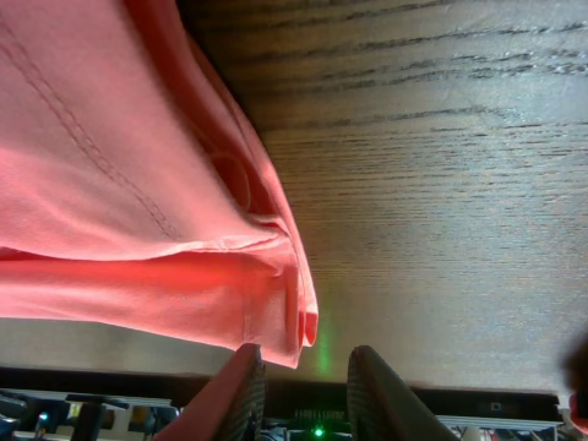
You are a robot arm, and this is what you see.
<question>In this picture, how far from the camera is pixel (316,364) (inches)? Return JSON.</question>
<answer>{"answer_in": 11.5}</answer>
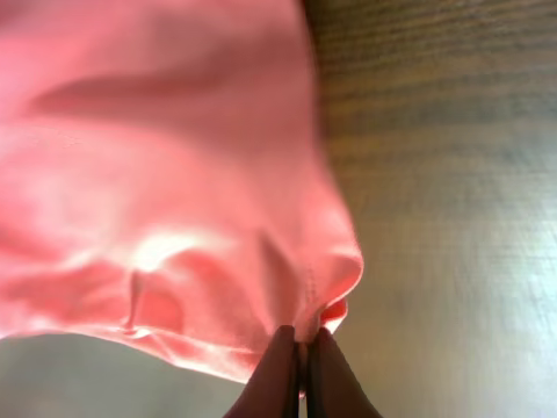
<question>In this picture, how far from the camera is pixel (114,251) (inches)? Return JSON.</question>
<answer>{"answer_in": 6.2}</answer>
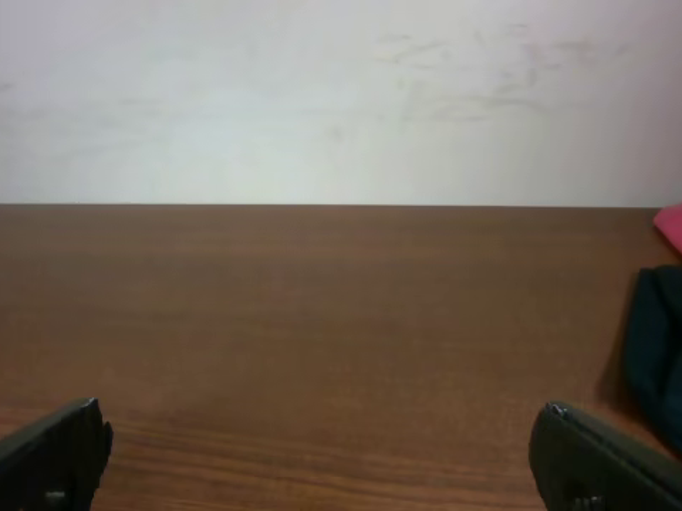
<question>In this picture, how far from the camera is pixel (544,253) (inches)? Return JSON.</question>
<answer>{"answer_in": 20.0}</answer>
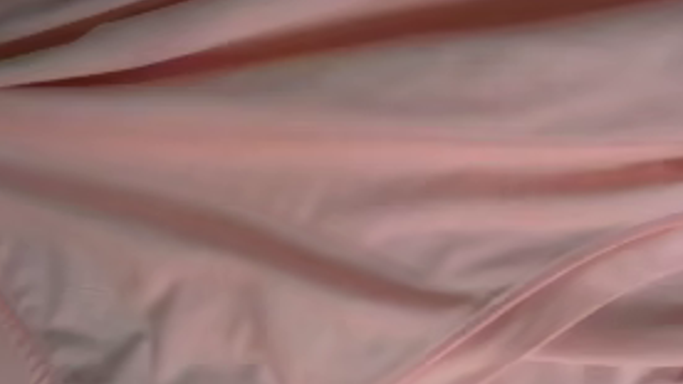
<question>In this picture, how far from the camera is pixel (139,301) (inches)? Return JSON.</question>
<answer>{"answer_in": 12.1}</answer>
